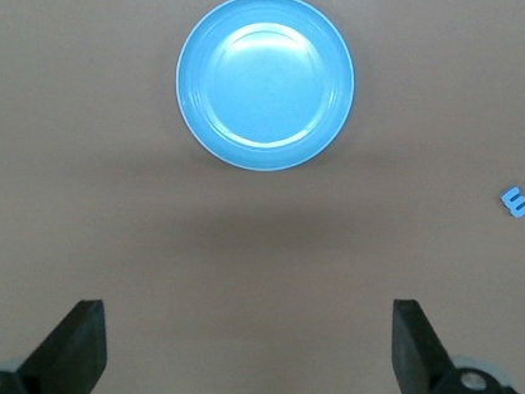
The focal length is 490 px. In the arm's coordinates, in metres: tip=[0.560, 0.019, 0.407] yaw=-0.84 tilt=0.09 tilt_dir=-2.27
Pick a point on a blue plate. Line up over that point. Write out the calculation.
Blue plate: at (265, 69)
Spot straight below the gripper: (267, 119)
Error right in the picture ≈ -0.002 m
Error up in the picture ≈ 0.057 m
Picture right, in the arm's axes = (cos(yaw), sin(yaw)) = (cos(-0.84), sin(-0.84)) = (0.667, -0.745)
Picture up, in the arm's axes = (-sin(yaw), cos(yaw)) = (0.745, 0.667)
Move = error right * picture right + error up * picture up = -0.002 * (0.667, -0.745) + 0.057 * (0.745, 0.667) = (0.041, 0.040) m
Target = tip + move = (0.560, 0.019) + (0.041, 0.040) = (0.601, 0.059) m
Length of the move = sqrt(0.041^2 + 0.040^2) = 0.057 m
Lined up before the move (within 0.02 m)? 0.057 >= 0.02, so no
